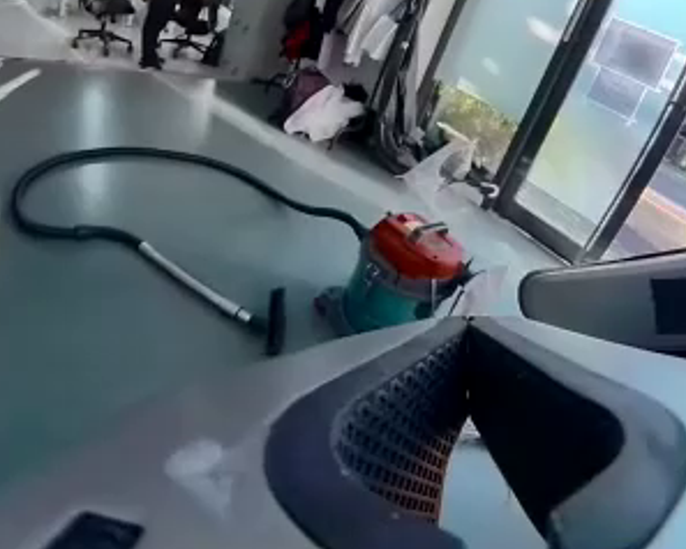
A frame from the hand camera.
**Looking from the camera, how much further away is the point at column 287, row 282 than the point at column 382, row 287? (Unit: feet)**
1.1

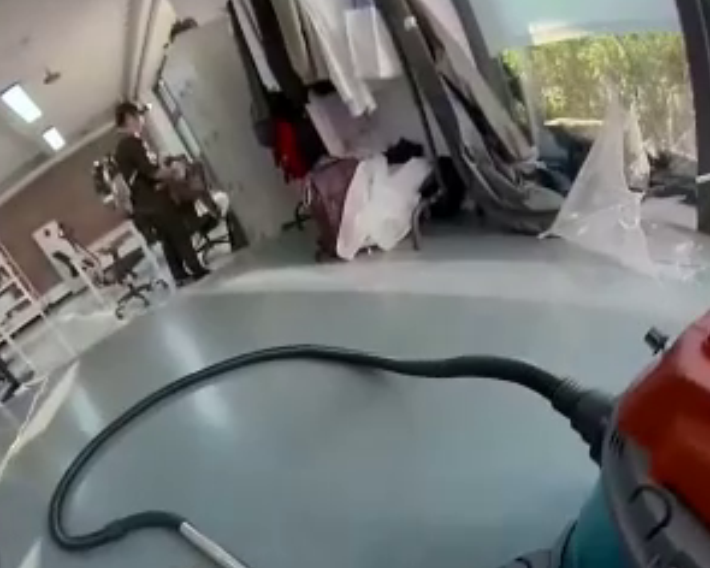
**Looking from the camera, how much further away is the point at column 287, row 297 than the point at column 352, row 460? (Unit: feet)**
2.9

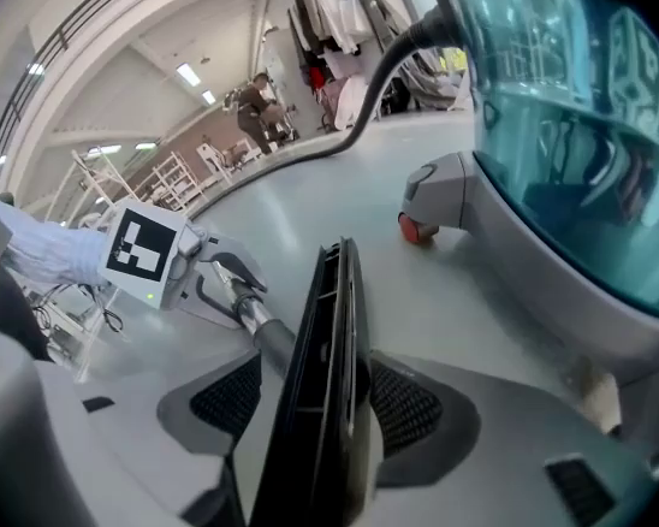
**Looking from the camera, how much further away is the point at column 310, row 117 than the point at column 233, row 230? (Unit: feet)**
5.1

